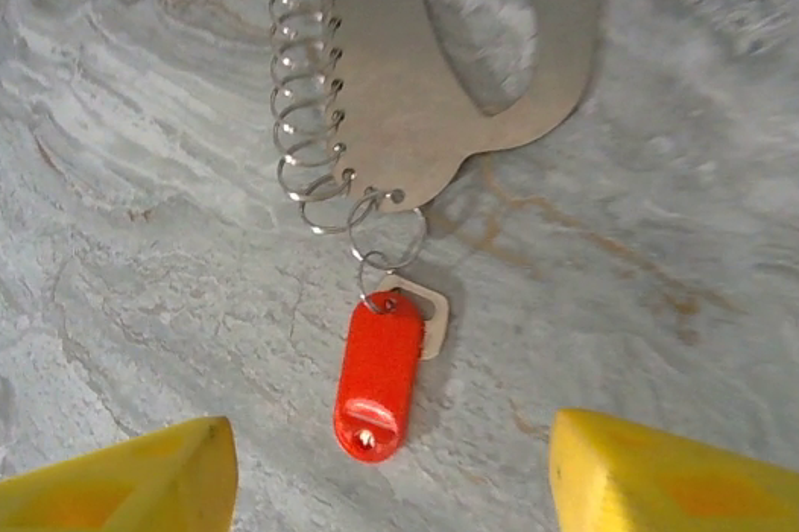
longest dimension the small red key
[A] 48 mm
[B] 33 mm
[A]
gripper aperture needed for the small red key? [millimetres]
21 mm
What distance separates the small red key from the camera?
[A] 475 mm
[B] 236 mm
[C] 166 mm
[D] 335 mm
[C]
